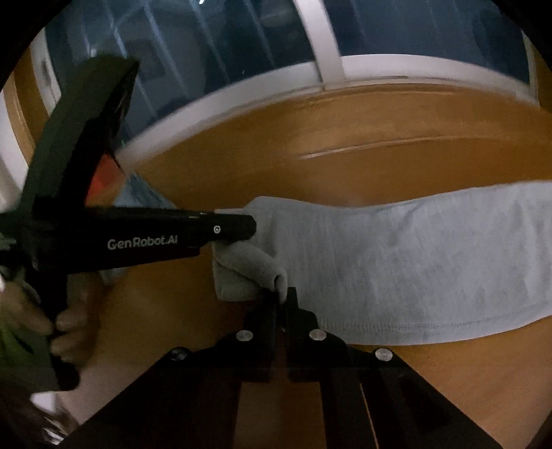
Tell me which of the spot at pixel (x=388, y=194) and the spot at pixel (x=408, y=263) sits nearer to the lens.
spot at pixel (x=408, y=263)
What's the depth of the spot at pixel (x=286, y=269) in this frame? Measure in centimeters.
16.2
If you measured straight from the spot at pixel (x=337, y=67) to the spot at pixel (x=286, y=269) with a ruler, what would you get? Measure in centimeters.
35.4
